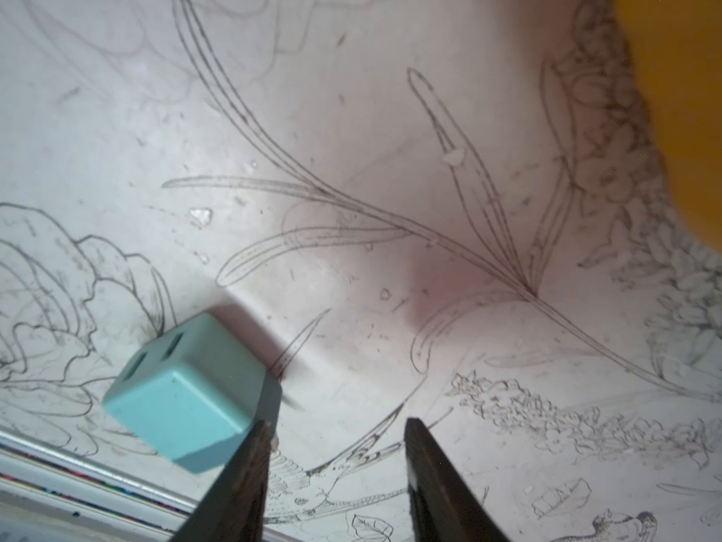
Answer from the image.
Question: Which is closest to the camera between the spot at [436, 325] and the spot at [393, 518]?
1) the spot at [393, 518] 2) the spot at [436, 325]
Answer: 2) the spot at [436, 325]

Question: What's the z-distance of the loose teal plug at [189, 403] from the camera?
1) 3.5 inches 2) 7.1 inches
Answer: 1) 3.5 inches

Question: Farther one, the spot at [213, 21] or the spot at [145, 438]?
1) the spot at [213, 21] 2) the spot at [145, 438]
Answer: 2) the spot at [145, 438]

Question: How far apart are the spot at [393, 518] and the loose teal plug at [189, 403] in real space, point to point?
1) 11.5 inches 2) 19.3 inches 3) 6.9 inches
Answer: 3) 6.9 inches

